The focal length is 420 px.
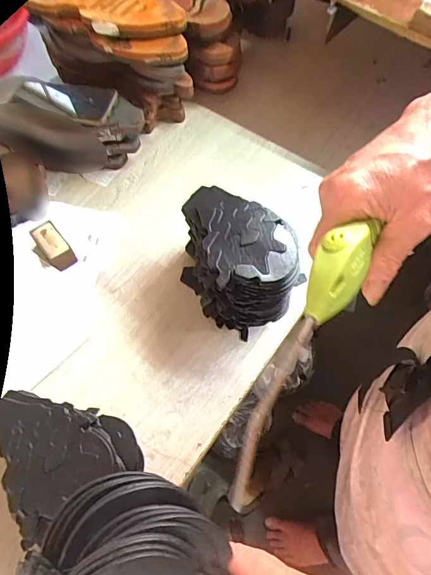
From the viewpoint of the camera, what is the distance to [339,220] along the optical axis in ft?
0.93

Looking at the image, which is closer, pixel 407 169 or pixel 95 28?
pixel 407 169

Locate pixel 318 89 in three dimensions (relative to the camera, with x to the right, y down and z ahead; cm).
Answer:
(19.2, -37.0, 79.2)

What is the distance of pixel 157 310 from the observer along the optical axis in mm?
592

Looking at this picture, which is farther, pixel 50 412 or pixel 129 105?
pixel 129 105

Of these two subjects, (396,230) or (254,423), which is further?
(396,230)

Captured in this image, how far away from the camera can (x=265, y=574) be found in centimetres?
25.9

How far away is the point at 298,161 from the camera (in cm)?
71.1

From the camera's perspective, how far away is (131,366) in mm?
558

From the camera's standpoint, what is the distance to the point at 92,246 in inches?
25.57

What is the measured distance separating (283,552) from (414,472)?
33.31 inches

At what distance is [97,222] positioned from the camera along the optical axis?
2.193 feet

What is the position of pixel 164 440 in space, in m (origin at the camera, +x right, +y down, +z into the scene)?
(-0.060, 0.182, 0.504)

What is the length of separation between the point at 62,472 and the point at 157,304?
0.811 feet

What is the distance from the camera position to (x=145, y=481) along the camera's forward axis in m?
0.24

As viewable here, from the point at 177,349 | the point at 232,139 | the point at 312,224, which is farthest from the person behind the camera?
the point at 232,139

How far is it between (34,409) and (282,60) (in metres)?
0.76

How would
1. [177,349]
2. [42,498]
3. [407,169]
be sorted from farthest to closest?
[177,349]
[42,498]
[407,169]

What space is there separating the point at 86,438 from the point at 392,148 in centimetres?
39.1

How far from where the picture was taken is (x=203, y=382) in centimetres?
53.7

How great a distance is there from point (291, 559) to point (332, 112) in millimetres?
1001

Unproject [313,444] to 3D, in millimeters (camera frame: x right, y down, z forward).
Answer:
(276, 445, 1201)

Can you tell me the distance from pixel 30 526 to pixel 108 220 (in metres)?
0.43
